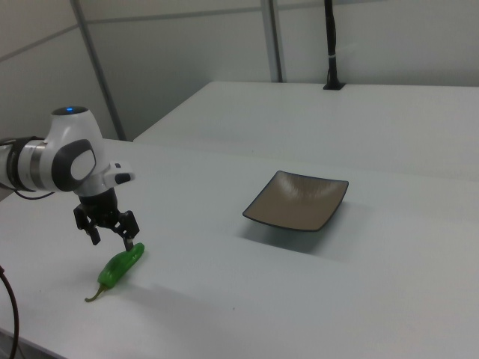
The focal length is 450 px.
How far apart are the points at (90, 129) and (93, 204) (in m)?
0.171
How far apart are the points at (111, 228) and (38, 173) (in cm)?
24.3
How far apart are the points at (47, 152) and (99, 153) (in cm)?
12.5
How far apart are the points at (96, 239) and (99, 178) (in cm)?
21.2
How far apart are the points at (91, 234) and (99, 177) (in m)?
0.192
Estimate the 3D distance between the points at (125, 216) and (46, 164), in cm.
23.3
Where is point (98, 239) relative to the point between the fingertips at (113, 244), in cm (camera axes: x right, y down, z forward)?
-4.0, -1.0, 1.5
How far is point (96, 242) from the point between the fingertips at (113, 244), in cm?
4.4
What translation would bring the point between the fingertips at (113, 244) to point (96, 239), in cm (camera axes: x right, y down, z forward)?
-4.2, -1.1, 1.0
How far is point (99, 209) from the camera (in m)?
0.975
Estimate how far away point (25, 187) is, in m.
0.853
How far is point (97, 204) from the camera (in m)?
0.967
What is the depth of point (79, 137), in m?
0.866
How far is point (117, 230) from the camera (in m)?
1.014
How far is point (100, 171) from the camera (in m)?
0.934
